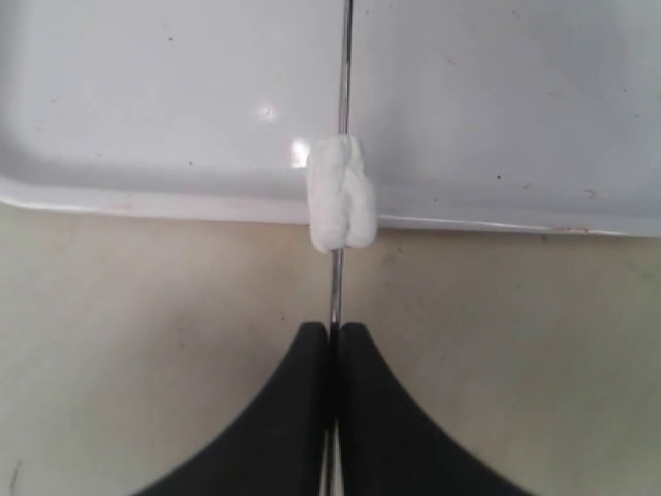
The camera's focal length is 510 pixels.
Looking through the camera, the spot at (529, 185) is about 18cm away.
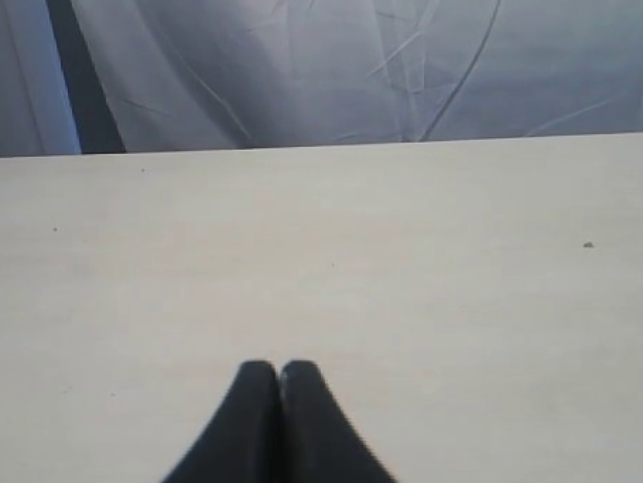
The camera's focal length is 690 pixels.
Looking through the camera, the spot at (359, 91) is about 81cm away.
